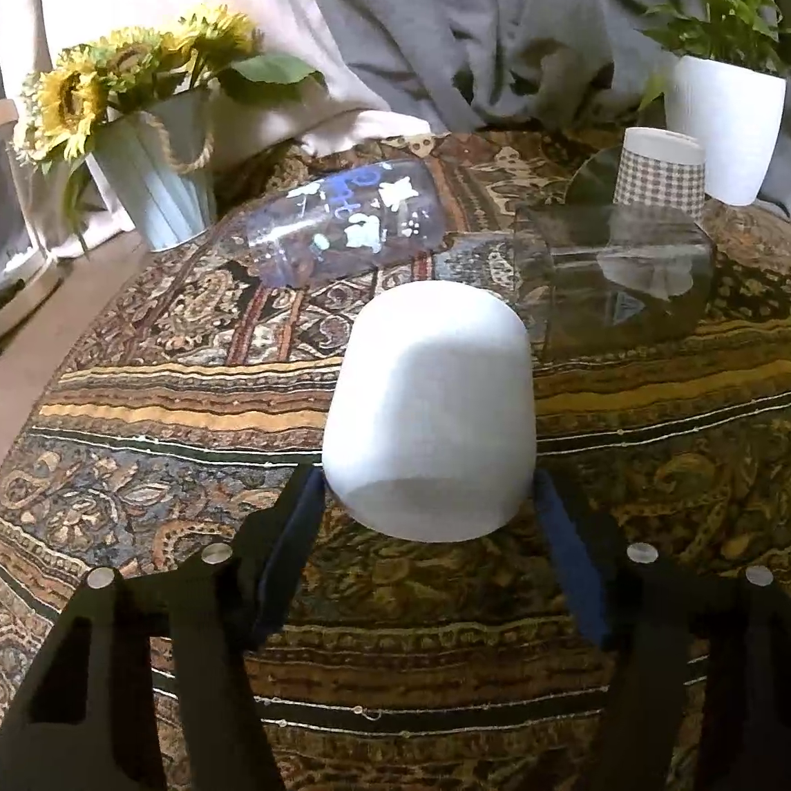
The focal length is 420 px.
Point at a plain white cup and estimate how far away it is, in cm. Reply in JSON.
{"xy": [430, 408], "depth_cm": 10.7}
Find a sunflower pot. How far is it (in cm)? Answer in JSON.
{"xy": [157, 177], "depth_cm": 34.1}
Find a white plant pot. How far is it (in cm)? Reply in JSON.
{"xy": [726, 128], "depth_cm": 28.4}
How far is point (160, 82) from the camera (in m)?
0.304
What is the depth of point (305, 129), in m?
0.471
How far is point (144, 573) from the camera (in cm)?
13.0
